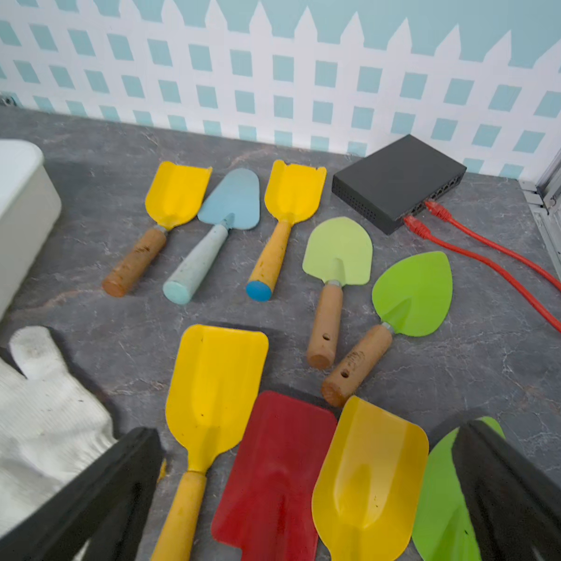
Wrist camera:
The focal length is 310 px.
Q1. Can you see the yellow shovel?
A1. Yes

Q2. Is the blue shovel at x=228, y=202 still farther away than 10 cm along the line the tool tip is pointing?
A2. Yes

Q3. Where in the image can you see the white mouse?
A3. Not in frame

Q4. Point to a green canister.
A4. Not in this picture

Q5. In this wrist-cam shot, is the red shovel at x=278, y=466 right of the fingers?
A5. No

